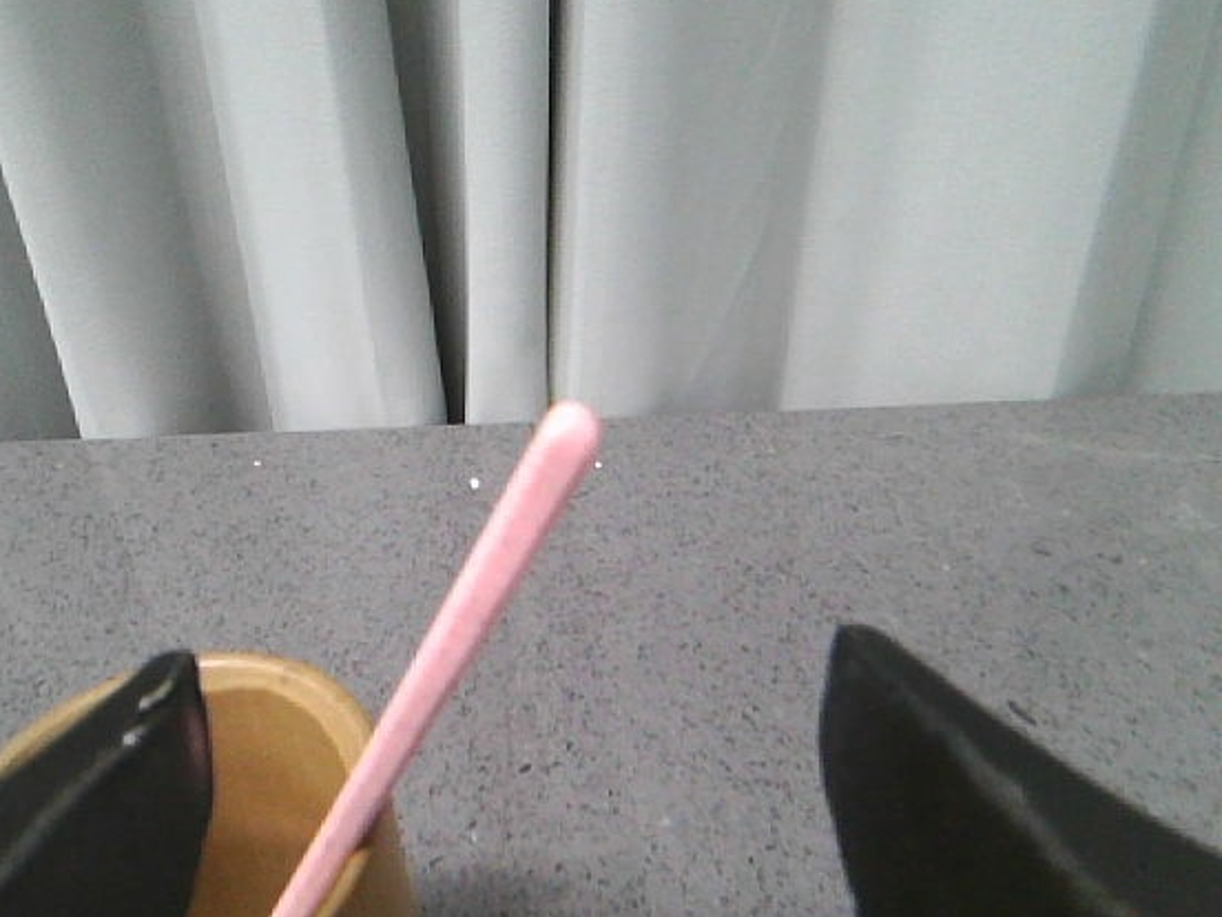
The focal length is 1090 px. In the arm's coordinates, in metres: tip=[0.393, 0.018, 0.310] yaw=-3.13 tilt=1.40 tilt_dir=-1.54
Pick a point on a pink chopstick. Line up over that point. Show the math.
Pink chopstick: pixel (450, 661)
Where the gripper would land: below the picture
Error right in the picture ≈ -0.015 m
Error up in the picture ≈ 0.035 m
Picture right, in the arm's axes = (cos(yaw), sin(yaw)) = (cos(-3.13), sin(-3.13)) = (-1.000, -0.012)
Picture up, in the arm's axes = (-sin(yaw), cos(yaw)) = (0.012, -1.000)
Move = error right × picture right + error up × picture up = -0.015 × (-1.000, -0.012) + 0.035 × (0.012, -1.000) = (0.015, -0.035) m
Target = tip + move = (0.393, 0.018) + (0.015, -0.035) = (0.408, -0.017) m
Length of the move = √(0.015² + (-0.035)²) = 0.038 m
Lined up before the move (within 0.02 m)? 0.038 ≥ 0.02, so no
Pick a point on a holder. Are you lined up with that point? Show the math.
Holder: pixel (284, 802)
Where the gripper would land: below the picture
Error right in the picture ≈ -0.065 m
Error up in the picture ≈ 0.080 m
Picture right, in the arm's axes = (cos(yaw), sin(yaw)) = (cos(-3.13), sin(-3.13)) = (-1.000, -0.012)
Picture up, in the arm's axes = (-sin(yaw), cos(yaw)) = (0.012, -1.000)
Move = error right × picture right + error up × picture up = -0.065 × (-1.000, -0.012) + 0.080 × (0.012, -1.000) = (0.066, -0.079) m
Target = tip + move = (0.393, 0.018) + (0.066, -0.079) = (0.459, -0.061) m
Length of the move = √(0.066² + (-0.079)²) = 0.103 m
Lined up (within 0.02 m)? 0.103 ≥ 0.02, so no
